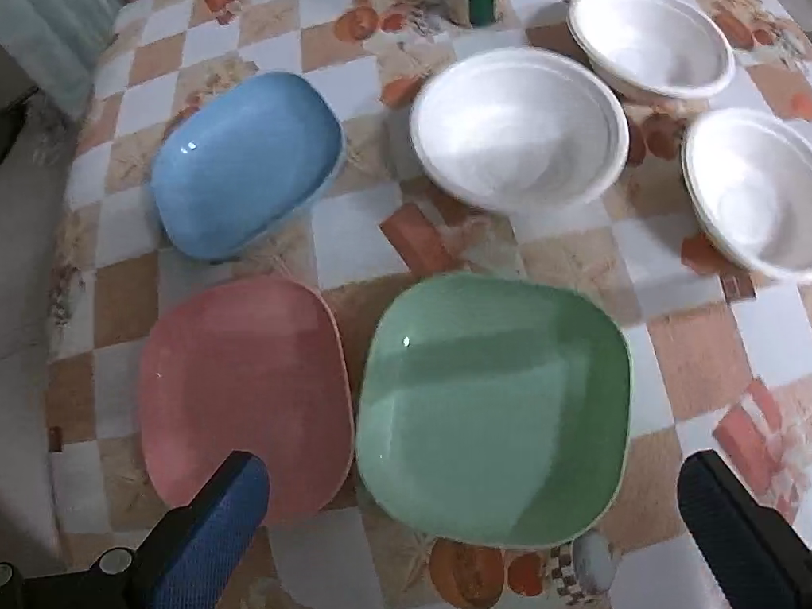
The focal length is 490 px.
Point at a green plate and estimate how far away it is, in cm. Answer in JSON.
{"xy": [494, 397], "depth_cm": 27.4}
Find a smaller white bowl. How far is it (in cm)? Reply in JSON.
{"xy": [768, 203], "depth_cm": 30.8}
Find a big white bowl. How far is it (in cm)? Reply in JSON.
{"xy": [649, 41], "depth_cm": 34.8}
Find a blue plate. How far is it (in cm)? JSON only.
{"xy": [260, 153], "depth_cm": 32.4}
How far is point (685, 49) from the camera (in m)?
0.333
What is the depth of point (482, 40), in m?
0.353
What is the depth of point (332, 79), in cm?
34.5
